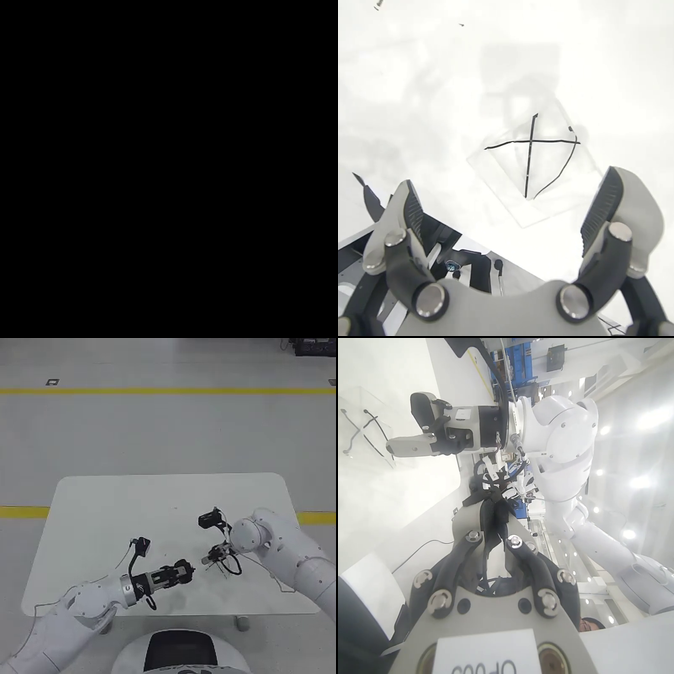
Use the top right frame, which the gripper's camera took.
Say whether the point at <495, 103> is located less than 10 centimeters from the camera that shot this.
No.
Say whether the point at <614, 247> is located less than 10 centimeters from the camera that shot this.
Yes.
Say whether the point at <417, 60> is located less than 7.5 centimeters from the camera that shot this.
No.
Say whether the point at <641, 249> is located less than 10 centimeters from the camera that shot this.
Yes.
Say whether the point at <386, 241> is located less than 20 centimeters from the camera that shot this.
Yes.
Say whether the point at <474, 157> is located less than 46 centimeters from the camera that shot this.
Yes.
